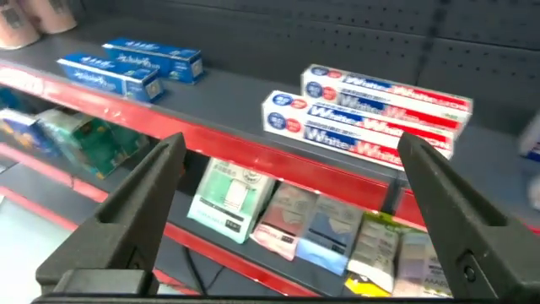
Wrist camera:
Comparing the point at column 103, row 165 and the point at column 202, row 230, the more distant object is the point at column 103, row 165.
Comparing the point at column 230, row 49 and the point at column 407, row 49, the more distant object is the point at column 230, row 49.
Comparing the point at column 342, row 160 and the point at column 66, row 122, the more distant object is the point at column 66, row 122.
